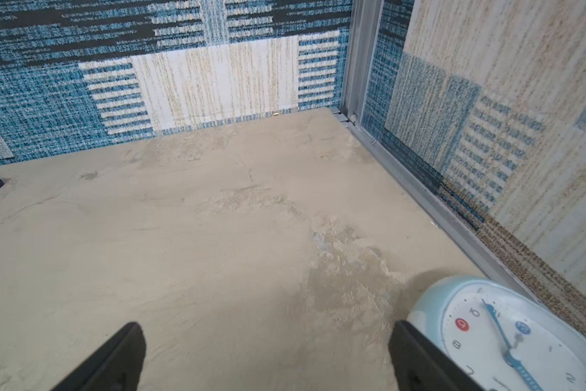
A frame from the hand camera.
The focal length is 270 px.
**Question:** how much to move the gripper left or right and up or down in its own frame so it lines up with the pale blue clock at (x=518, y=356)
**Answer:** right 15.1 centimeters, down 6.9 centimeters

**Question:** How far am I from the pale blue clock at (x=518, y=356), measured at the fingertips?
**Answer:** 17.1 centimeters

